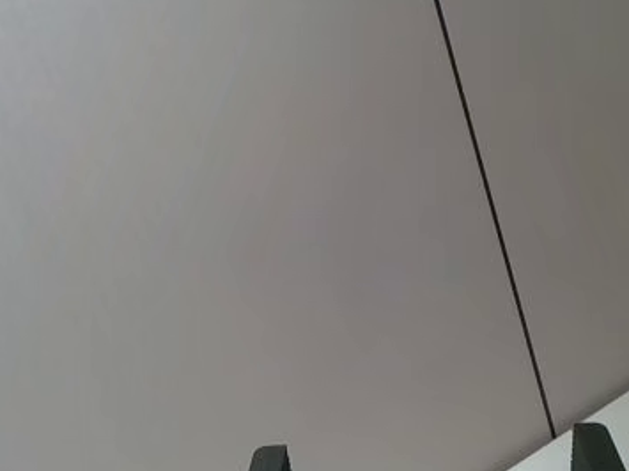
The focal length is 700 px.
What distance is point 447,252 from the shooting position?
1.756 feet

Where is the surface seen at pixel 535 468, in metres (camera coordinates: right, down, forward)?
(0.183, 0.194, 0.562)

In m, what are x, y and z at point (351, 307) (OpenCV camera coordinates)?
(0.028, 0.052, 0.512)

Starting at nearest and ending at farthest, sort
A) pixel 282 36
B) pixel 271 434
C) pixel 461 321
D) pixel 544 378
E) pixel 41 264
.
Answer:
pixel 41 264 < pixel 282 36 < pixel 271 434 < pixel 461 321 < pixel 544 378

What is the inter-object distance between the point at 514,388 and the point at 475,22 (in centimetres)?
30.3

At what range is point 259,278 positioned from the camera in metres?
0.485

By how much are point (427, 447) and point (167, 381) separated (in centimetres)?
21.6

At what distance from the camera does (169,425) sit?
1.557 ft

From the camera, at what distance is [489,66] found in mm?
526

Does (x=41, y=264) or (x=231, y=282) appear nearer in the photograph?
(x=41, y=264)

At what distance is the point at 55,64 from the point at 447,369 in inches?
13.79

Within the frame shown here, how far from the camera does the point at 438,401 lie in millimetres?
551

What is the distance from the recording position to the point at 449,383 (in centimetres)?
55.2

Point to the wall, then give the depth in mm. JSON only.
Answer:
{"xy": [194, 163], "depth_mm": 459}

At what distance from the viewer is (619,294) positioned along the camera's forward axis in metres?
0.607

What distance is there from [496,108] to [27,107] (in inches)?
12.84

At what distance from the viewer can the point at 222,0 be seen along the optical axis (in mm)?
452

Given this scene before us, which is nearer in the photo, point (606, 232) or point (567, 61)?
point (567, 61)
